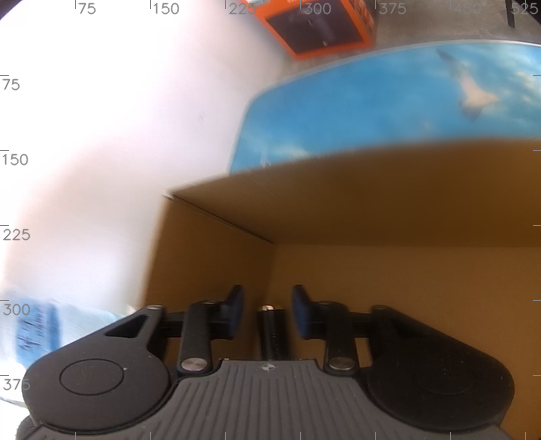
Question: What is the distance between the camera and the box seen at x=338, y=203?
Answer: 4.4 inches

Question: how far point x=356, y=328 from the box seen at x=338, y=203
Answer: 2.2 inches

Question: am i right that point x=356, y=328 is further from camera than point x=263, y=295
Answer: nope

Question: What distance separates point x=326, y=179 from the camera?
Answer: 3.7 inches

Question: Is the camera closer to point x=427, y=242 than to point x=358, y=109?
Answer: yep

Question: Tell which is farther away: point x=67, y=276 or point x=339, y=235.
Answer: point x=67, y=276

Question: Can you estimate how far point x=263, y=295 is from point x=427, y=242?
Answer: 5.2 inches

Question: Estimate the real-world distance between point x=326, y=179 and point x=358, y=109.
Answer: 6.4 inches

